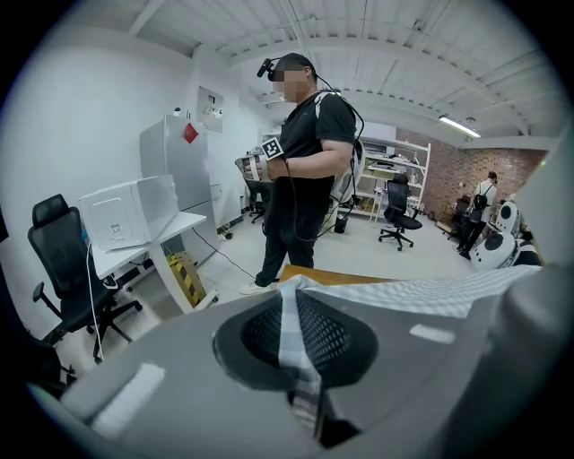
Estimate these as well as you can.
1. Which is farther out, point (336, 155) or point (260, 232)?
Point (260, 232) sits farther back.
2. What distance is point (334, 138) from the camera at?
Maybe 46.1 centimeters.
3. how far between point (260, 232) and point (334, 138)
roughly 205.4 centimeters
4. What is the distance between the camera and point (315, 162)?
Point (315, 162) sits about 48.4 centimeters away.
